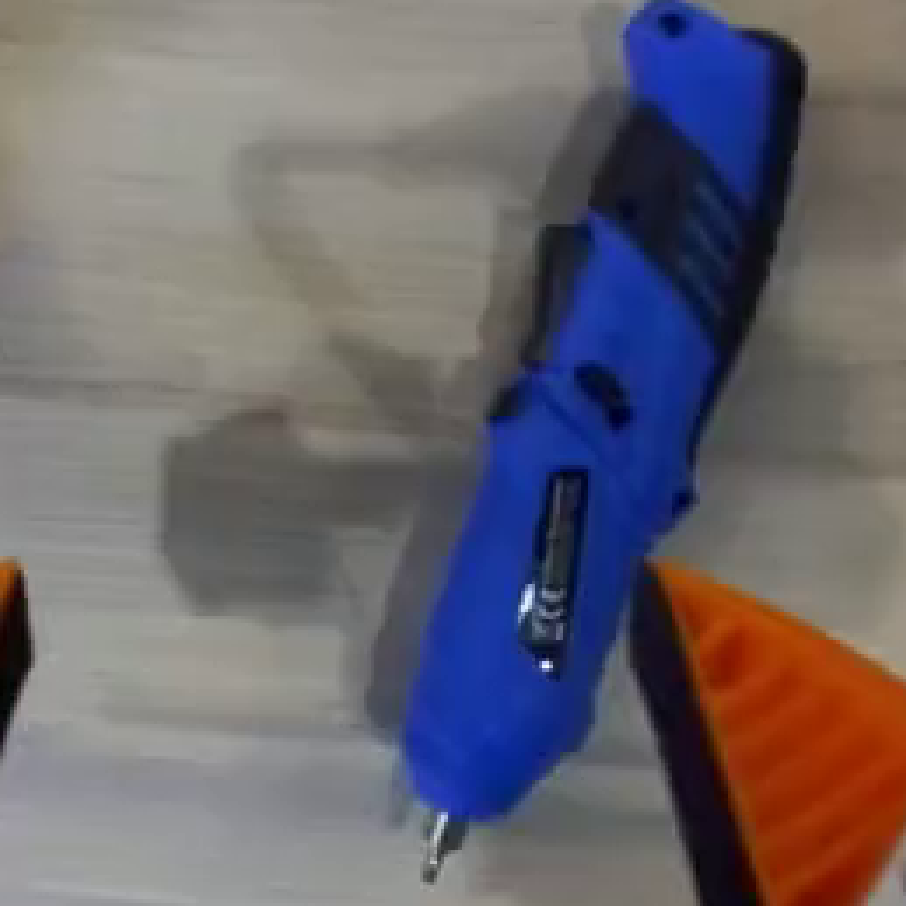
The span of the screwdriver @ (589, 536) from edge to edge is 5 cm.
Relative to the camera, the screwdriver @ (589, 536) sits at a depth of 30 cm.
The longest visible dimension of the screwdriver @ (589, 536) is 20 cm.
